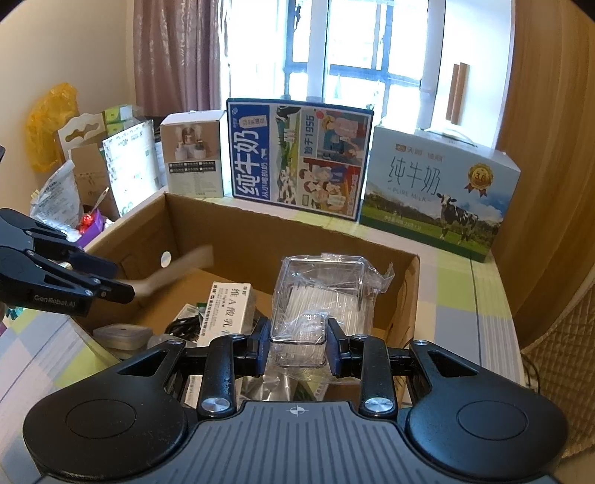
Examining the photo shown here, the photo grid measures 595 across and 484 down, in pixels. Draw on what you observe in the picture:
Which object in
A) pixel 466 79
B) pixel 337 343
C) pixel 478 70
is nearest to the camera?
pixel 337 343

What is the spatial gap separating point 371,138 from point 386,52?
8.848 feet

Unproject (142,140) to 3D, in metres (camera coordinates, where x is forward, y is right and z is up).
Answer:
(1.098, -0.738, 0.552)

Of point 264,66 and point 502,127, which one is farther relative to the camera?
point 264,66

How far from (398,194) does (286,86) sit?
2.79m

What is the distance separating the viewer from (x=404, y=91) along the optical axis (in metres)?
2.38

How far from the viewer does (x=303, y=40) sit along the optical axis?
224.0 centimetres

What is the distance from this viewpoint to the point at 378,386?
0.06m

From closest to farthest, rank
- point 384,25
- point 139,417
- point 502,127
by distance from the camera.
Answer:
point 139,417, point 502,127, point 384,25

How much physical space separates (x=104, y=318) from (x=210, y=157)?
387mm

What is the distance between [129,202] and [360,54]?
2.62m

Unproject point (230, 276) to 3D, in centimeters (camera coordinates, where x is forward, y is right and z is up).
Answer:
(39.1, -9.6, -2.8)

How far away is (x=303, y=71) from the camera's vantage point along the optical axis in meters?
2.48

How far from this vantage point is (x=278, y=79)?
257.0cm

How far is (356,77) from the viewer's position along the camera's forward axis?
2.43 metres

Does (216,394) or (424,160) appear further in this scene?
(424,160)

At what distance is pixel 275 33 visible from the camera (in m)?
2.13

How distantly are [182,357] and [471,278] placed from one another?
488 mm

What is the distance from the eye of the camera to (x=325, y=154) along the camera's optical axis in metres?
0.48

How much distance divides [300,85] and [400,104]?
3.579 feet

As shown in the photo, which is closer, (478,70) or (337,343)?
(337,343)

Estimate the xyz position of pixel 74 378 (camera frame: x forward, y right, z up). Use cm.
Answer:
(24.2, -28.2, -15.5)

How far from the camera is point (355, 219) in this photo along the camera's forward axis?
0.54 metres
